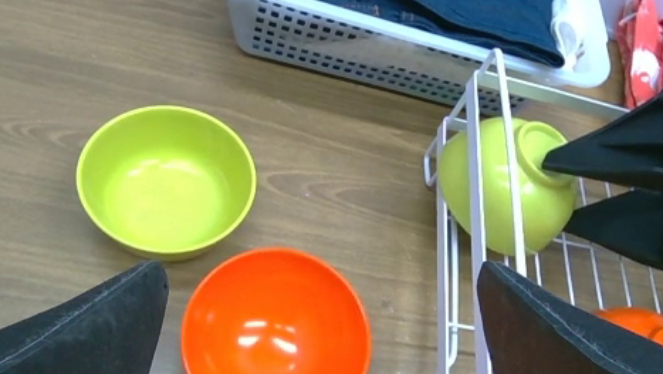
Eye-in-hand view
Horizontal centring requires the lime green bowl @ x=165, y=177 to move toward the right.
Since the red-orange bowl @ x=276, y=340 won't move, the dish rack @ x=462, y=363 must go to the left in the image to meet it.
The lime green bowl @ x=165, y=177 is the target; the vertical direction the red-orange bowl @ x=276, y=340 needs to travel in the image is up.
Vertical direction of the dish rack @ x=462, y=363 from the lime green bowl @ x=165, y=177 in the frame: down
